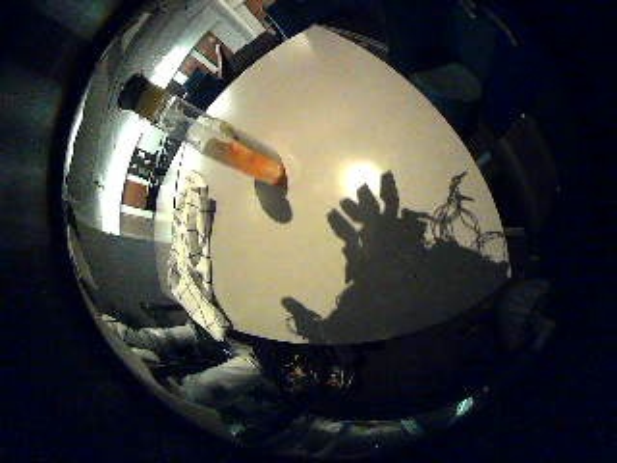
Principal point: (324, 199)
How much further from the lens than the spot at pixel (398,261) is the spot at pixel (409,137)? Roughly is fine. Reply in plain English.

The spot at pixel (409,137) is farther by 2cm.

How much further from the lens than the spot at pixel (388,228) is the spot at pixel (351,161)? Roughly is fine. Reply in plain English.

The spot at pixel (351,161) is farther by 3cm.

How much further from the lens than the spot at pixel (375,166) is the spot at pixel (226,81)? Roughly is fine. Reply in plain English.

The spot at pixel (226,81) is farther by 88cm.

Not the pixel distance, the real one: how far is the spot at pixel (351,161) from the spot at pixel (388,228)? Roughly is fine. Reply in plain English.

It comes to 9cm.

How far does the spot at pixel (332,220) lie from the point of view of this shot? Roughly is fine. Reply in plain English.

Roughly 16cm from the viewpoint.

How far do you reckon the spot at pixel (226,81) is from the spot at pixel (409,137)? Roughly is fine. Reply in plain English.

Around 189cm, point to point.

